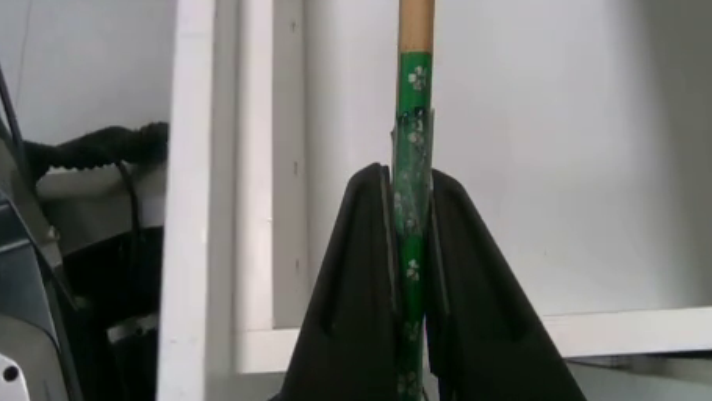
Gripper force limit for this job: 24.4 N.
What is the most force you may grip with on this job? I may grip with at most 24.4 N.
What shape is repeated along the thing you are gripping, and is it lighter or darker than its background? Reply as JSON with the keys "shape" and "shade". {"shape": "clover", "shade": "lighter"}
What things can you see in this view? I can see my black gripper fingers, a green stick with a tan end, a white drawer-like frame, and some dark cables and equipment on the left.
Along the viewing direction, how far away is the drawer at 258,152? 24.6 cm
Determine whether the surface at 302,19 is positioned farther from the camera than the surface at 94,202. no
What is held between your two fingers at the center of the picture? A thin stick, like a pencil
